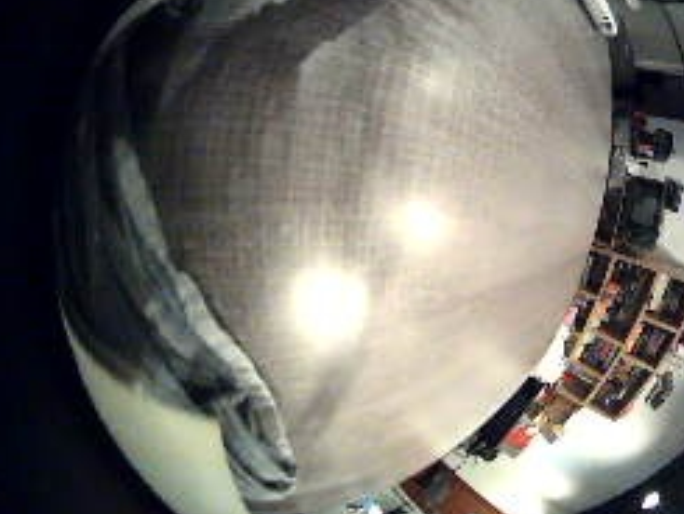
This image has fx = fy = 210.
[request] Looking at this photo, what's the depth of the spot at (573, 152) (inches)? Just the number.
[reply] 3.7
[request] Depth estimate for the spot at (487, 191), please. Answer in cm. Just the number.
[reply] 8.2
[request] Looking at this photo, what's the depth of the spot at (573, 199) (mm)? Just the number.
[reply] 119
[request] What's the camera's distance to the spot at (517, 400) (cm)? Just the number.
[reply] 142.5
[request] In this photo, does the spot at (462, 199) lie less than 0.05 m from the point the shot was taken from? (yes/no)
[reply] no
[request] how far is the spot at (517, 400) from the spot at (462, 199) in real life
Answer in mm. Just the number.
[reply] 2627
